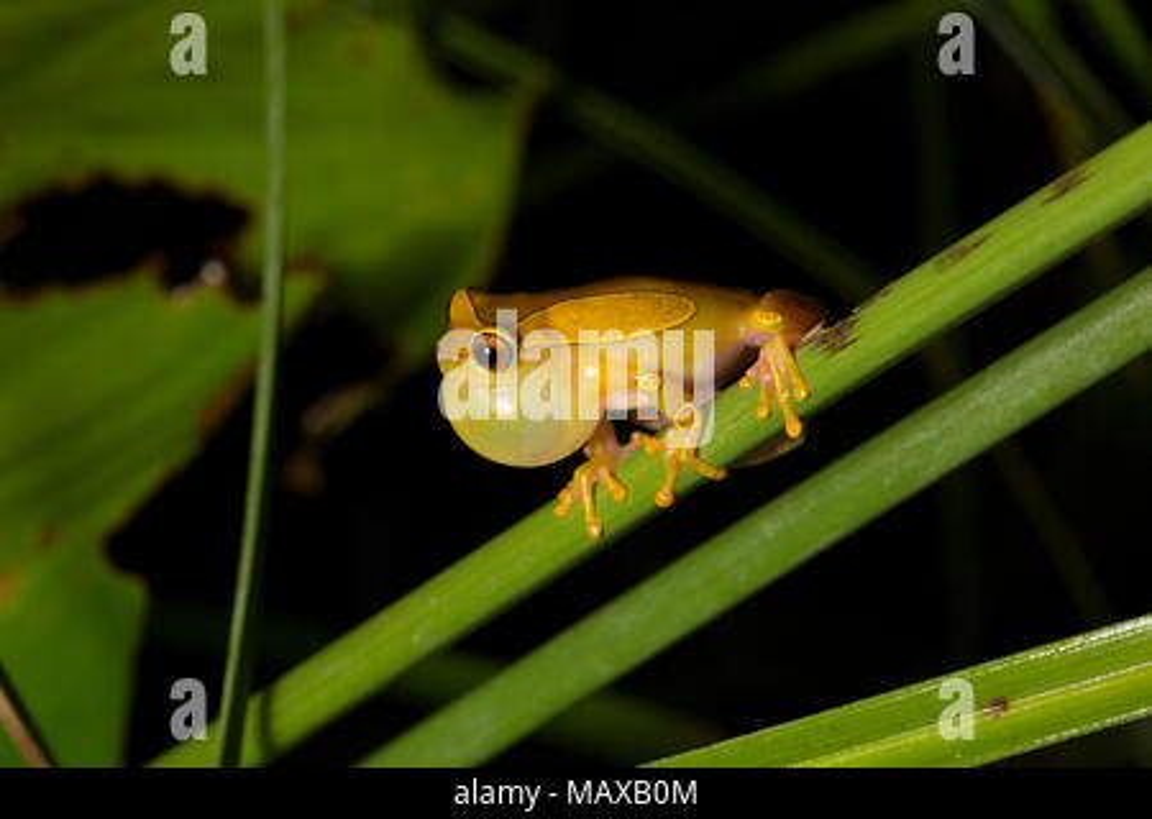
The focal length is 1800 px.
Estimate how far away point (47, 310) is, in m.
0.145
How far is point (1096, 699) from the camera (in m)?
0.089
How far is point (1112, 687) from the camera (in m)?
0.089
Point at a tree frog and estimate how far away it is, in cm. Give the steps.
Location: (613, 372)
Opposite edges: (444, 392), (817, 326)
Size in the image = sqrt((817 - 444)**2 + (392 - 326)**2) = 379 px
Real size ~ 2.2 cm
Depth = focal length * real size / size in the image = 1800 * 2.2 / 379 = 10.4 cm
